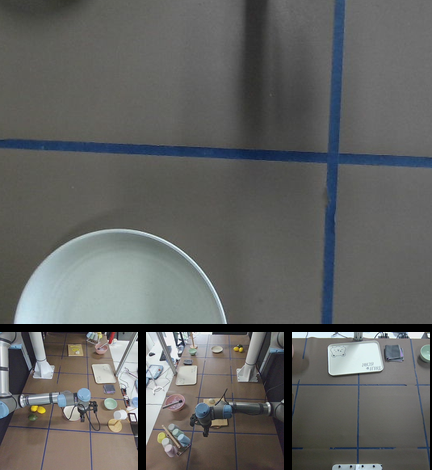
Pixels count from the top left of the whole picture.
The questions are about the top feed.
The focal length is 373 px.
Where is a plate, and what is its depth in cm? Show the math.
Position in the image: (119, 297)
Edge pixels: (21, 295), (217, 295)
Apparent span = 217 - 21 = 196 px
Actual span ≈ 18.5 cm
Depth = focal length * actual span / apparent span = 373 * 18.5 / 196 = 35.2 cm
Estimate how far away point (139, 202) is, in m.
0.372
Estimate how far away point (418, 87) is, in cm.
35.3
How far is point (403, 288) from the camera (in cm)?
35.0
